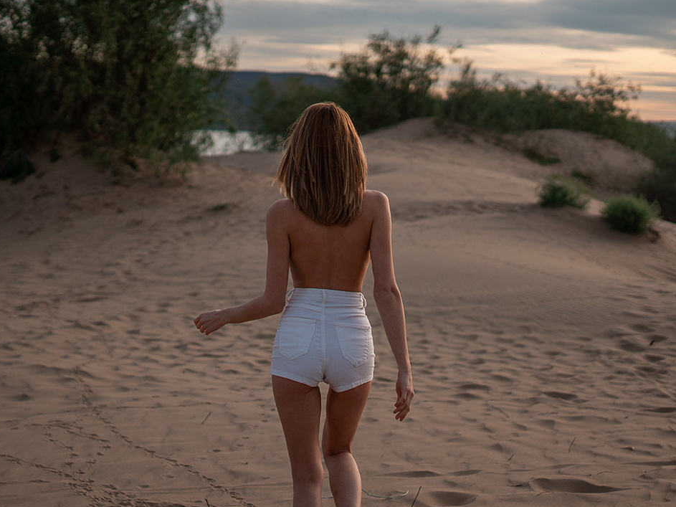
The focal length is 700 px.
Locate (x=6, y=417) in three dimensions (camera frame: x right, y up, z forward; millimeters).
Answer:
(-2365, -1168, 4930)

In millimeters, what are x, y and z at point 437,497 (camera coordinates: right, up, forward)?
(546, -1342, 3922)

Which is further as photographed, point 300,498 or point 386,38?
point 386,38

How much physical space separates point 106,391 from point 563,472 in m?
3.50

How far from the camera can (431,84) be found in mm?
25254

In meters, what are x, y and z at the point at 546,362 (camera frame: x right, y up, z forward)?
(1.94, -1.01, 6.66)

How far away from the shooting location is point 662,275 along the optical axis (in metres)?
11.3

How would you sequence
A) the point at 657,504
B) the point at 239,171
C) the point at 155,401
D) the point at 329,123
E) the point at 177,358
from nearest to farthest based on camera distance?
1. the point at 329,123
2. the point at 657,504
3. the point at 155,401
4. the point at 177,358
5. the point at 239,171

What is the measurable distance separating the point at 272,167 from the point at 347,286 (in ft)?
57.9

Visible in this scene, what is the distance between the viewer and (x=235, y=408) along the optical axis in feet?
17.6

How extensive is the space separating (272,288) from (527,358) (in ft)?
15.4

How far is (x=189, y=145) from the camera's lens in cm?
1606

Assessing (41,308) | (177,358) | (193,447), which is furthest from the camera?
(41,308)

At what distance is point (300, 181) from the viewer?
103 inches

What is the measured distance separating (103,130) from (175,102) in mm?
1732

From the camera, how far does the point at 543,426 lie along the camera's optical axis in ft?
16.6

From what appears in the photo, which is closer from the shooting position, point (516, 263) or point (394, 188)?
point (516, 263)

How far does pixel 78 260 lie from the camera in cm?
1157

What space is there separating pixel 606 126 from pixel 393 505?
25969mm

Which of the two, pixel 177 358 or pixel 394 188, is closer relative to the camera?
pixel 177 358

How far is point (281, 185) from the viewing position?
107 inches

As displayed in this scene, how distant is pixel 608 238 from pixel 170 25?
33.1 feet

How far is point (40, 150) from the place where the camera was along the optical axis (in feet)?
52.0
